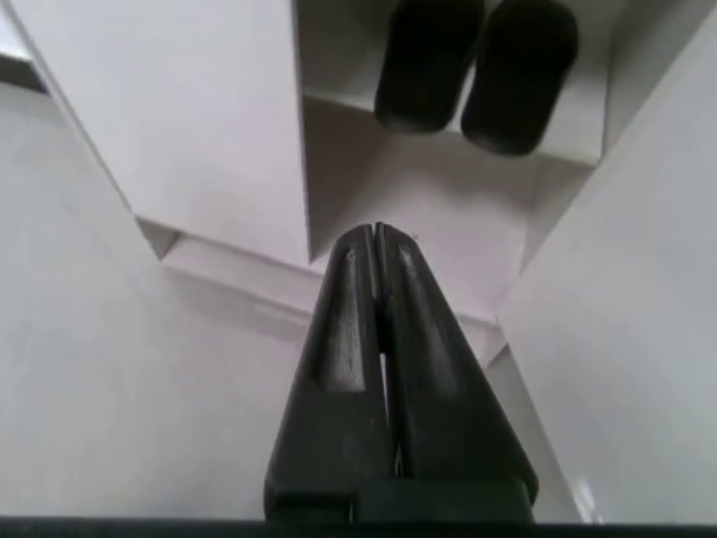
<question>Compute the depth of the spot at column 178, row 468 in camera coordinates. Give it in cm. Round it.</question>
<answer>71 cm</answer>
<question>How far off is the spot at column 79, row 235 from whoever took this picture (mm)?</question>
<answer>868 mm</answer>
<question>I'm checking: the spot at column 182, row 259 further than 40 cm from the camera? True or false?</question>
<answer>True</answer>
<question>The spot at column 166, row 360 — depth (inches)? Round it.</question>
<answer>30 in</answer>
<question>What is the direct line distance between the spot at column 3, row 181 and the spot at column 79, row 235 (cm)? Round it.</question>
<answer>22 cm</answer>
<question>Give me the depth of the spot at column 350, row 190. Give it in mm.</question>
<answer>742 mm</answer>
